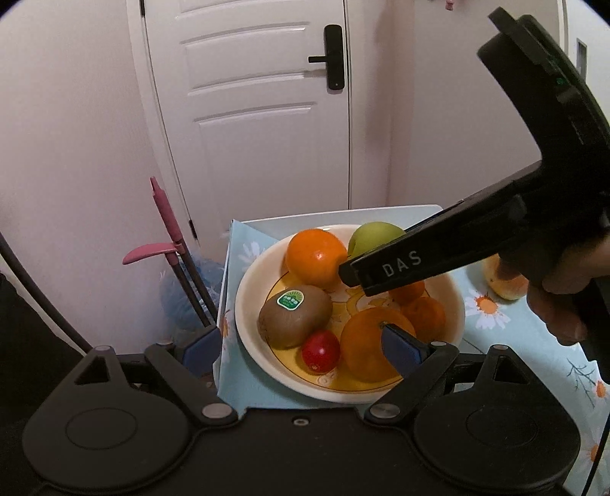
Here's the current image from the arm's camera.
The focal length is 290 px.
If your eyes travel down the frame, which of the red tomato at (320, 351) or the white door at (248, 103) is the final one they meet?
a. the red tomato b. the white door
Answer: a. the red tomato
Suppose a laser rangefinder on the camera measures both. Which reflection returns later, the red tomato at (320, 351) or the white door at (248, 103)?
a. the white door b. the red tomato
Answer: a. the white door
